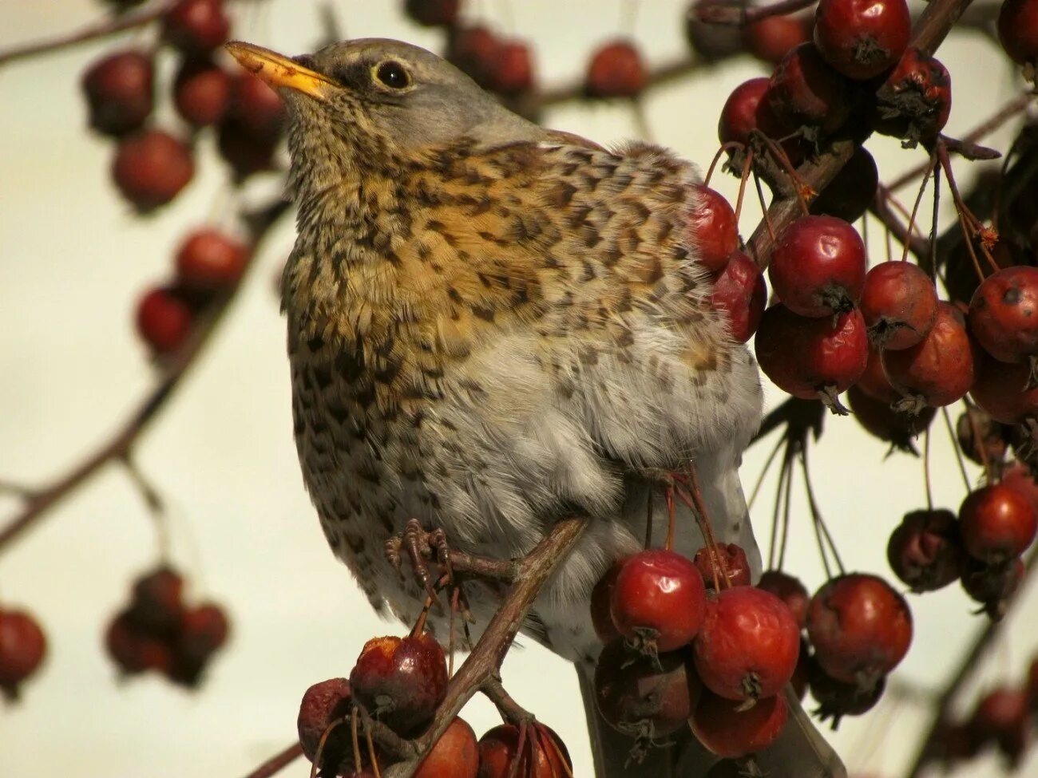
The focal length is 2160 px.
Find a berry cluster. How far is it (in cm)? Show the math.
Location: (165, 631)
Endpoints: (114, 618), (223, 644)
Span in pixels = √((223 − 114)² + (644 − 618)²) = 112 px
Physical span ≈ 1.9 cm
Depth = focal length × physical span ÷ span in pixels = 2160 × 1.9 ÷ 112 = 36.6 cm
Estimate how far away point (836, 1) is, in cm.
25.9
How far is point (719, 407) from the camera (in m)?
0.299
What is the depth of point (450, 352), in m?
0.298
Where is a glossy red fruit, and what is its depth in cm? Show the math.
Location: (858, 628)
Endpoints: (851, 573), (867, 687)
Span in pixels = √((867 − 851)² + (687 − 573)²) = 115 px
Physical span ≈ 1.5 cm
Depth = focal length × physical span ÷ span in pixels = 2160 × 1.5 ÷ 115 = 28.2 cm
